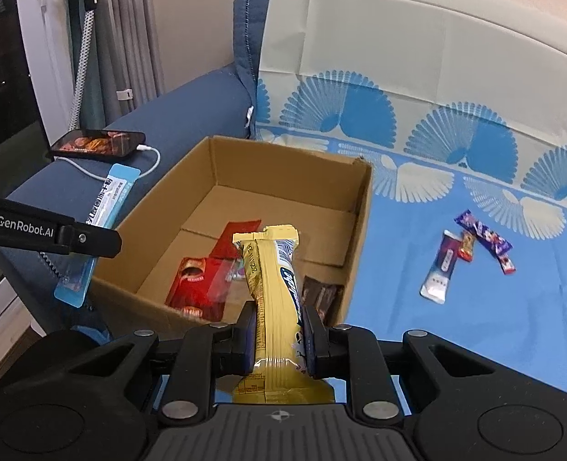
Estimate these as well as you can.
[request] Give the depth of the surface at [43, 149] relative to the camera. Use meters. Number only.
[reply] 1.082
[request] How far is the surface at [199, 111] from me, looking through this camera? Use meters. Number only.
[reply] 0.624
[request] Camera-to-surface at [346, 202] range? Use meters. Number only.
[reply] 0.557
